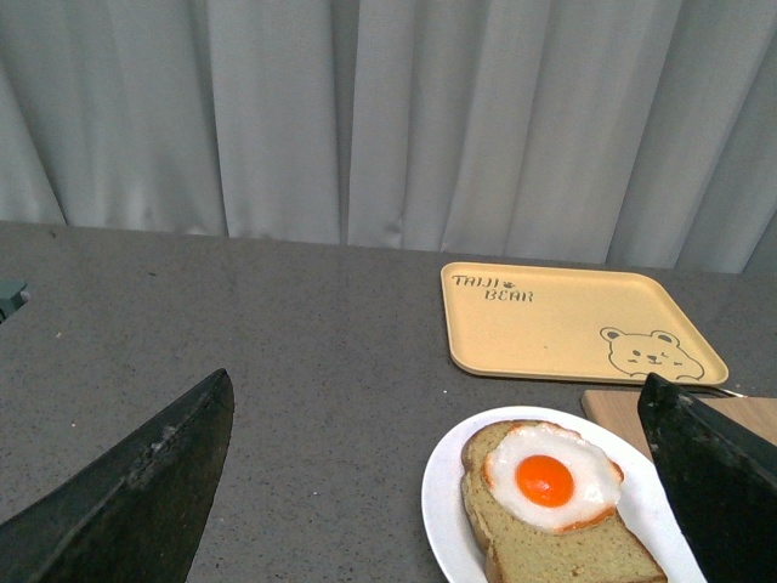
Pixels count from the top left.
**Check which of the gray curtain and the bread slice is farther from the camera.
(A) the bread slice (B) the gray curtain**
(B) the gray curtain

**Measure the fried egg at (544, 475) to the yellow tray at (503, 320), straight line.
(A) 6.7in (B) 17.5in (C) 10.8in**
(C) 10.8in

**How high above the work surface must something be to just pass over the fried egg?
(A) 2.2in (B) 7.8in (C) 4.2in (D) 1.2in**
(A) 2.2in

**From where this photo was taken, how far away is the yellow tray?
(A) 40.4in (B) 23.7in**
(B) 23.7in

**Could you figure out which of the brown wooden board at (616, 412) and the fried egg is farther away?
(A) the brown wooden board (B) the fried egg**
(A) the brown wooden board

